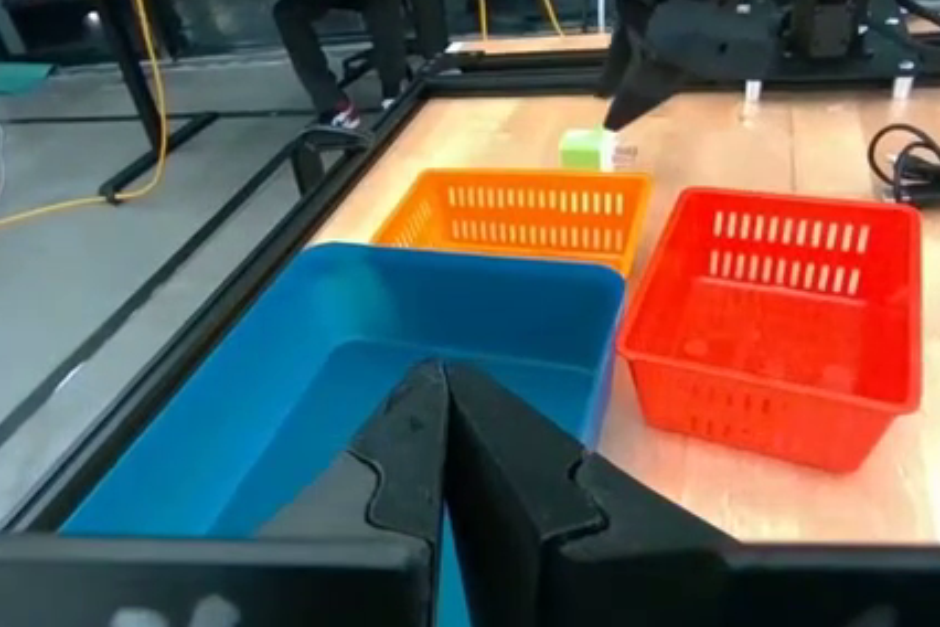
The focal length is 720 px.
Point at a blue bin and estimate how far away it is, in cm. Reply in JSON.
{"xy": [367, 310], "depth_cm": 43.4}
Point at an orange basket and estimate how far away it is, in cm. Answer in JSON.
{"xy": [508, 213], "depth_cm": 49.4}
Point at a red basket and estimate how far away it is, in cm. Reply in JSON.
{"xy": [773, 323], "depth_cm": 39.0}
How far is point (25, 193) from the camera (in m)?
3.057
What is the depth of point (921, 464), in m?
0.304
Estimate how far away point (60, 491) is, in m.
0.361
